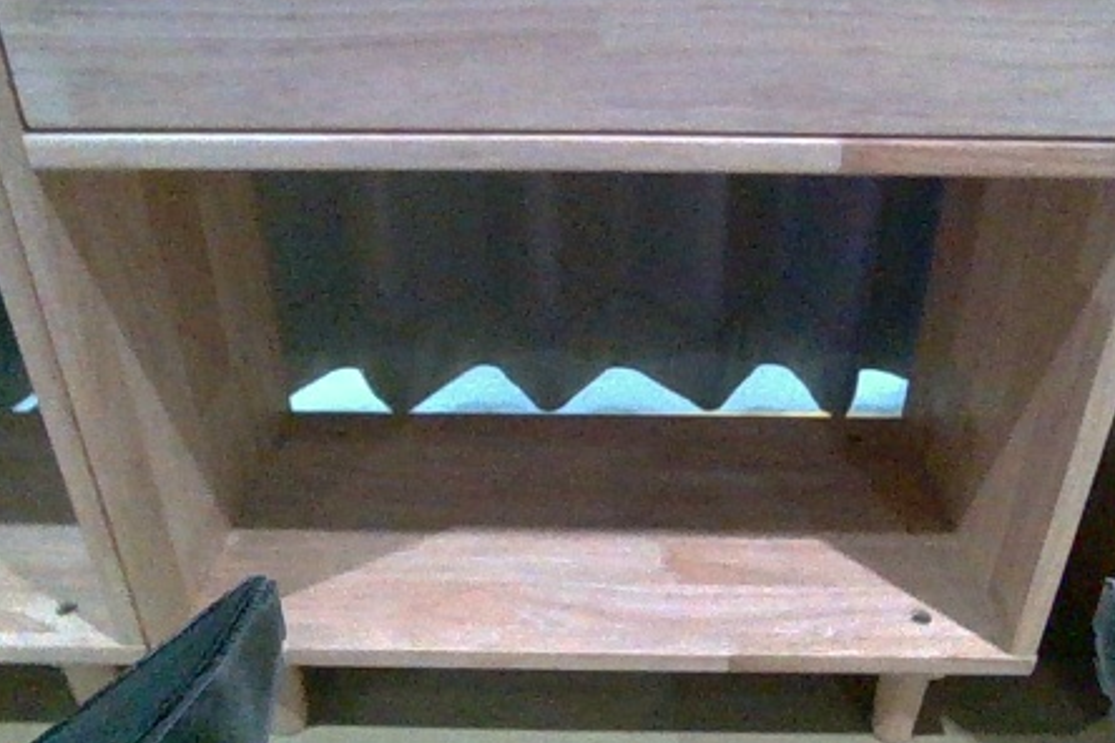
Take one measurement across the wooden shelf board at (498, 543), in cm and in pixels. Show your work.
Actual span ≈ 55.3 cm
Edges: (230, 541), (958, 547)
Apparent span = √((958 - 230)² + (547 - 541)²) = 728 px
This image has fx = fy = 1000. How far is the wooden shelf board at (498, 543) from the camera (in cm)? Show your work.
Distance = focal length · actual span / apparent span = 1000 · 55.3 / 728 = 76.0 cm
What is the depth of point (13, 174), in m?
0.486
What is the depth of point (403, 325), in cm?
87.8
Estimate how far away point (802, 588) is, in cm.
71.7
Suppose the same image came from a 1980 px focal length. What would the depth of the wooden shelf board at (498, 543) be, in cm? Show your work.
Distance = focal length · actual span / apparent span = 1980 · 55.3 / 728 = 150.4 cm
